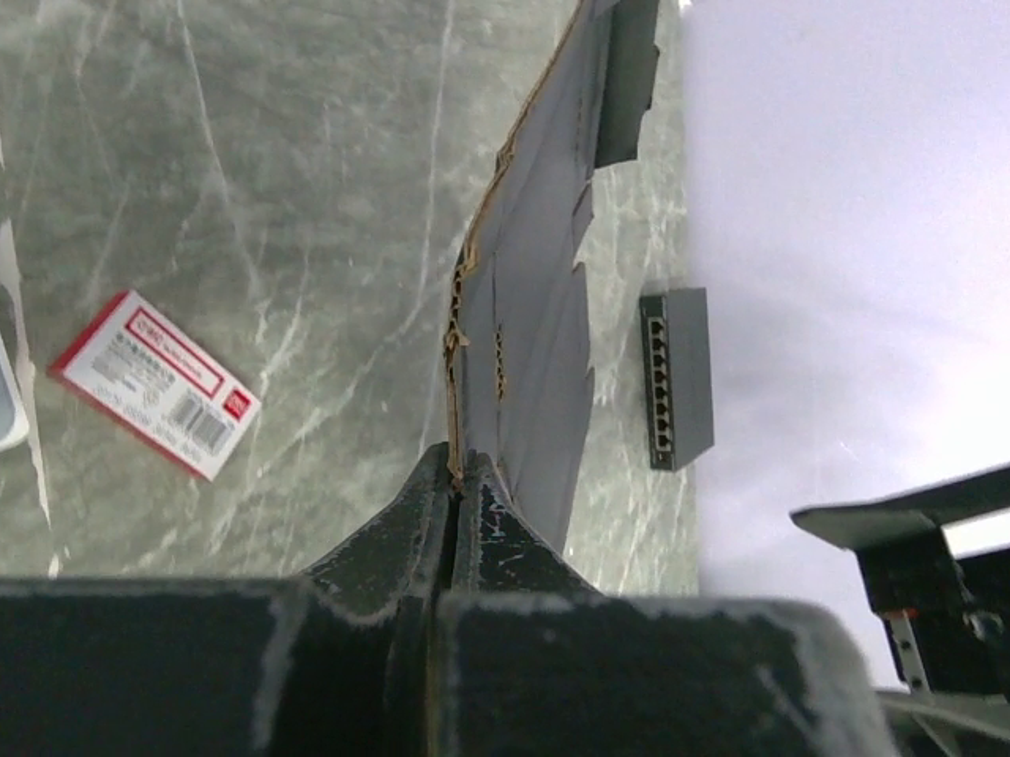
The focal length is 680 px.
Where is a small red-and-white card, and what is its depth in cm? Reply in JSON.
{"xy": [133, 366], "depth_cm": 24.0}
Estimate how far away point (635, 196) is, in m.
0.60
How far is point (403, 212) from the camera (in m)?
0.37
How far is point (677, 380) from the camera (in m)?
0.61
